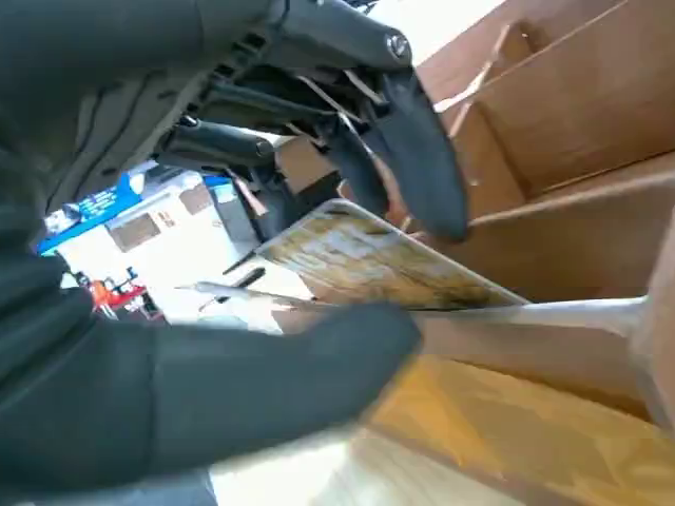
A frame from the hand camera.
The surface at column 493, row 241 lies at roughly 12.6 centimetres from the camera.
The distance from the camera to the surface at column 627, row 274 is 10.3 centimetres.
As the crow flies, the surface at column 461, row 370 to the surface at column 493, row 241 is 3.7 centimetres.
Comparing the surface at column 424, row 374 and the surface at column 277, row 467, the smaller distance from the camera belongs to the surface at column 424, row 374.
